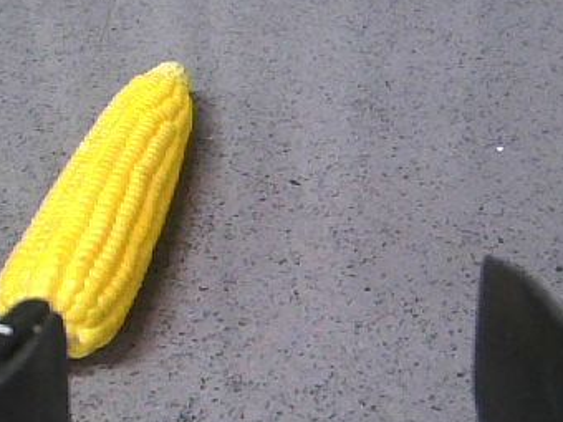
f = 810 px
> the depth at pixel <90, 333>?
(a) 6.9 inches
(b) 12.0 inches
(b)
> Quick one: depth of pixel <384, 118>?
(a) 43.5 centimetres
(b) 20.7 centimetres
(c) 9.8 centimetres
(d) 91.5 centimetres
(a)
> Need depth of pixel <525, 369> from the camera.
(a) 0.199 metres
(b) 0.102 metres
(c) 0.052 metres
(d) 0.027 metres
(b)
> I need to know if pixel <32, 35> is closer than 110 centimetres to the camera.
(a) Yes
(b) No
(a)
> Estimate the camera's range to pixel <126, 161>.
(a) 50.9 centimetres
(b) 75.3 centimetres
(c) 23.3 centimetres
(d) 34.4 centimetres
(d)
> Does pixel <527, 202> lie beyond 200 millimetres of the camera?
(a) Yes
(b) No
(a)
